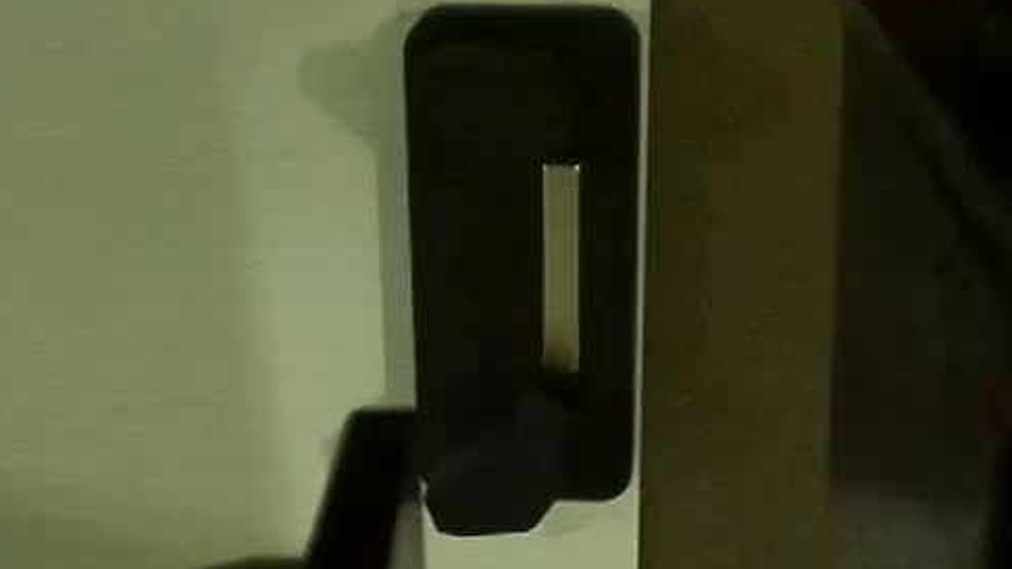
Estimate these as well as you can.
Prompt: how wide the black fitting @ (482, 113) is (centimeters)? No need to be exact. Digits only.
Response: 6

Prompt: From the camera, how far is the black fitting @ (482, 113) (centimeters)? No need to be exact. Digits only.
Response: 38

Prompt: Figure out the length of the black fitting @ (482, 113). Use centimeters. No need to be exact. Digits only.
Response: 13

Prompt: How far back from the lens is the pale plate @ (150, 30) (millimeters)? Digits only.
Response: 398

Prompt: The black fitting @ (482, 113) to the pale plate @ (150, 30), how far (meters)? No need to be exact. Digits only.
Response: 0.09

